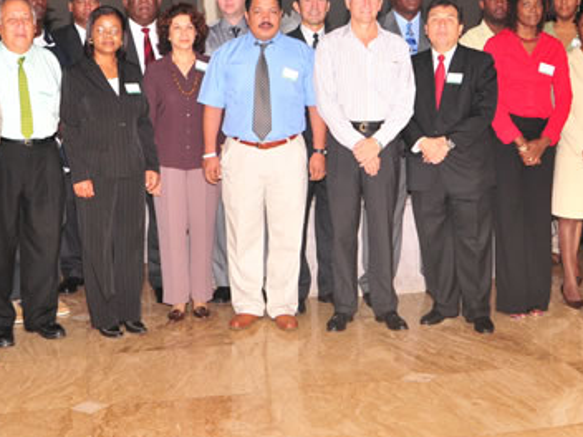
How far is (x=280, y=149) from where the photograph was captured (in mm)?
5182

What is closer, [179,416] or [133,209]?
[179,416]

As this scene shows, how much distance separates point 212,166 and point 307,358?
115cm

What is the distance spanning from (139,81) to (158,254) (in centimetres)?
125

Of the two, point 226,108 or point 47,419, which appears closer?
point 47,419

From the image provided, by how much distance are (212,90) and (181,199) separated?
24.3 inches

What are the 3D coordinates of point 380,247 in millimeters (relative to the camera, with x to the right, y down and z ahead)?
(473, 152, 5262)

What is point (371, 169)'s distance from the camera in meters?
5.05

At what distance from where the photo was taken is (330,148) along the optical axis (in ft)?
17.2

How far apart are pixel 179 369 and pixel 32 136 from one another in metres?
1.37

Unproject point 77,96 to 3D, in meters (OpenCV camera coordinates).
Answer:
(-1.08, -0.62, 5.04)

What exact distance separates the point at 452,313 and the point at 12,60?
2.62 meters

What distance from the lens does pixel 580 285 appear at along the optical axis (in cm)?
590

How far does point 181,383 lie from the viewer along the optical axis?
14.7ft

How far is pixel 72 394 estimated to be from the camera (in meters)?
4.40

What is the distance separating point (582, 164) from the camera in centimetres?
539

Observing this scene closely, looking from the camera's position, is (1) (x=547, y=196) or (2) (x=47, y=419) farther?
(1) (x=547, y=196)

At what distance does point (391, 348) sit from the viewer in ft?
16.0

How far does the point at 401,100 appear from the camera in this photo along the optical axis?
5.02 metres

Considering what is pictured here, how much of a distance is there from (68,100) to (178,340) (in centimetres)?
134

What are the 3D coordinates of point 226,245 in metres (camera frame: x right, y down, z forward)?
(-0.38, 0.15, 5.82)
